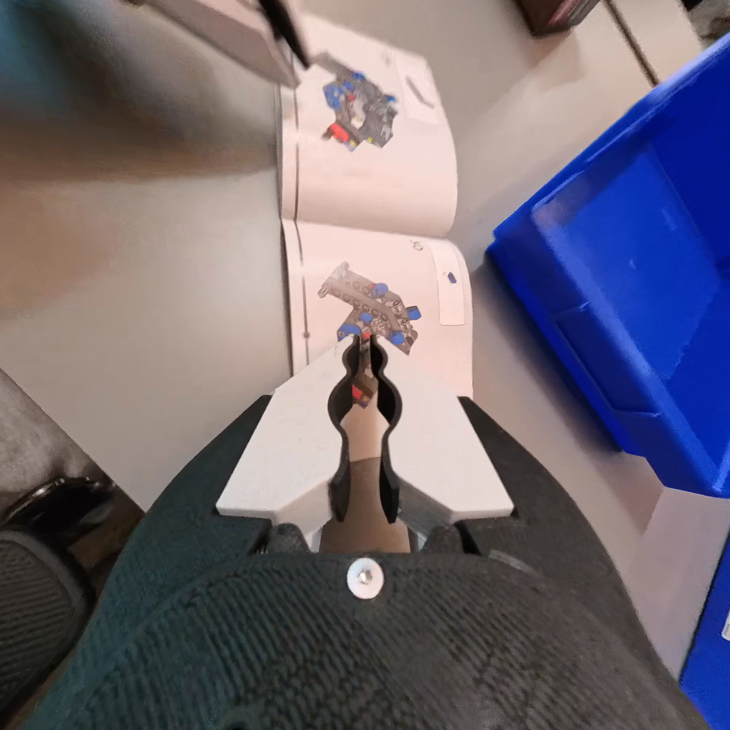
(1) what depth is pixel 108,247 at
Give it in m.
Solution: 0.134 metres
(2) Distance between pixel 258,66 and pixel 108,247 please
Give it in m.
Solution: 0.102 metres
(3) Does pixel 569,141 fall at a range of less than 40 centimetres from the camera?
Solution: yep
